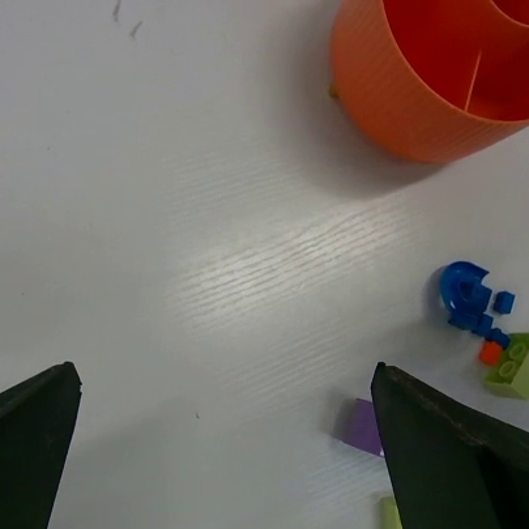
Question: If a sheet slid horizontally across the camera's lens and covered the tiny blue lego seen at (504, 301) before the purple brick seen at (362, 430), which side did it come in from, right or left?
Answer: right

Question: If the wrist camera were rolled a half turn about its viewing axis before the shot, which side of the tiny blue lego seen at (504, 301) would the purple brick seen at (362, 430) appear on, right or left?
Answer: right

